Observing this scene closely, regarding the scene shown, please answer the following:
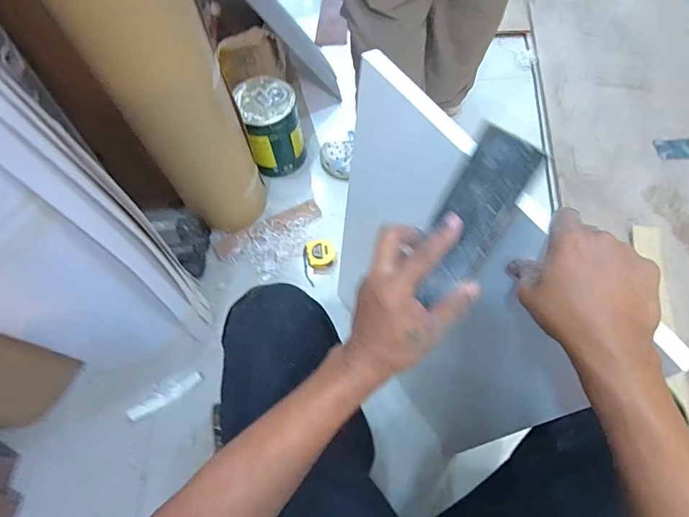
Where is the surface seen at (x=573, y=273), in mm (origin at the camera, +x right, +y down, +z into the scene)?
(174, 12, 295)

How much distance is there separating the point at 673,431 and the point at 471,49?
93.3cm

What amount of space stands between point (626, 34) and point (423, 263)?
159.4 centimetres

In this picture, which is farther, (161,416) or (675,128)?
(675,128)

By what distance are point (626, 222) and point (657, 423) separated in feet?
3.053

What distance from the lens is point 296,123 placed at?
104.0cm

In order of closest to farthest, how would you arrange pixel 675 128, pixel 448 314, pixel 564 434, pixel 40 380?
pixel 448 314 < pixel 564 434 < pixel 40 380 < pixel 675 128

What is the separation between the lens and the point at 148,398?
34.36 inches

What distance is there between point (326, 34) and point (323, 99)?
29.7 cm

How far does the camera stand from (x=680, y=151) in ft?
3.582

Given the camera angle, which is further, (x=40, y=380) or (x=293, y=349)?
(x=40, y=380)

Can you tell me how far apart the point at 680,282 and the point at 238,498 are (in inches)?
42.15

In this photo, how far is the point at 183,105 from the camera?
780mm

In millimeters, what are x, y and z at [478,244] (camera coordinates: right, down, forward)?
(119, -12, 349)

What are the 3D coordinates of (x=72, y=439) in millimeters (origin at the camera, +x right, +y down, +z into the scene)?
(-528, 354, 837)

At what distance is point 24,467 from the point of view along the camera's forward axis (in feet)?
2.671

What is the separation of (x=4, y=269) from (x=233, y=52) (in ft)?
2.367

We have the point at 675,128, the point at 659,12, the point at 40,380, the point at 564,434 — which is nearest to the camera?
the point at 564,434

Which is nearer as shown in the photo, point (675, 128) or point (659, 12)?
point (675, 128)

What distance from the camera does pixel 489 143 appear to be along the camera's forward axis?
13.20 inches

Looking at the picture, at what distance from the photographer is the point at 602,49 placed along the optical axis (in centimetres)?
134.0

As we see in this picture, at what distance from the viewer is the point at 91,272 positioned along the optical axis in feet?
1.969

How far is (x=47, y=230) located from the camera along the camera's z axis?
492mm
